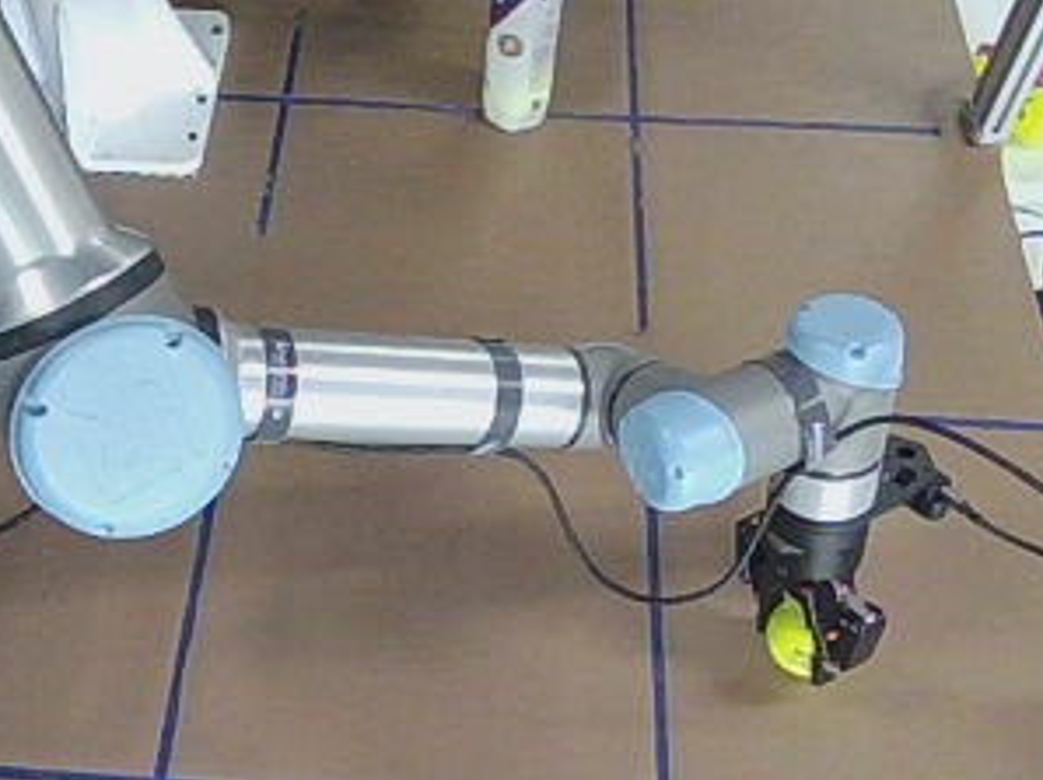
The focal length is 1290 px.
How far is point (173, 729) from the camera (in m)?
1.050
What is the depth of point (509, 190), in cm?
140.5
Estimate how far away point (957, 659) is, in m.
1.084
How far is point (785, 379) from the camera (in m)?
0.837
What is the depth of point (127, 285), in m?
0.637
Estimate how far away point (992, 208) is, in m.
1.392
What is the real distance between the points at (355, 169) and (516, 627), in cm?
57.3
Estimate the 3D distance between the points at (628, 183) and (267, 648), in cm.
65.6
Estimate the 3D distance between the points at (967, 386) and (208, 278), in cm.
75.8
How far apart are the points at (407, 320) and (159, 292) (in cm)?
65.1
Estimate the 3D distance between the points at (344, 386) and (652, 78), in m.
0.827
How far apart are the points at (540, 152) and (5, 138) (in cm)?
89.7
